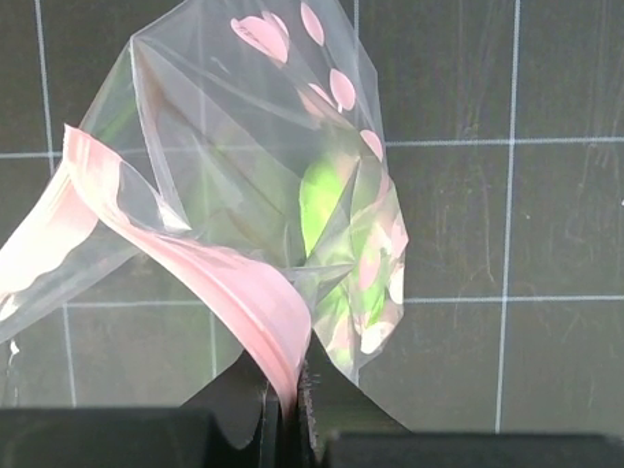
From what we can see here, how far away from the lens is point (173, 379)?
38.9 centimetres

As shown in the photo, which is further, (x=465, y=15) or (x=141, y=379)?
(x=141, y=379)

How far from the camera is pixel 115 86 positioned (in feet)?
1.213

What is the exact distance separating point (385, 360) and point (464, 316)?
65mm

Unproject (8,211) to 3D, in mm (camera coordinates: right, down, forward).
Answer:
(-217, -16, 375)

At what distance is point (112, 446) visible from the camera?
3.1 centimetres

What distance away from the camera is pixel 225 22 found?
0.374m

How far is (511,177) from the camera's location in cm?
37.1

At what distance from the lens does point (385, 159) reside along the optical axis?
37.1 cm

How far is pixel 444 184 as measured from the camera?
0.372 metres

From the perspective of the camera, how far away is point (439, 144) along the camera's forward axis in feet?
1.210

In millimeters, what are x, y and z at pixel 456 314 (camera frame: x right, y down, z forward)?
(103, 57, 382)

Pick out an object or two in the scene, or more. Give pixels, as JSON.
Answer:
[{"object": "clear zip-top bag", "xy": [252, 127]}]

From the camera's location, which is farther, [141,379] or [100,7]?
[141,379]

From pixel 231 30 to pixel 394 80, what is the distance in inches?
4.63

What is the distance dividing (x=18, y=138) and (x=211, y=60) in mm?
145

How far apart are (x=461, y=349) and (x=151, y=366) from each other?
0.227m
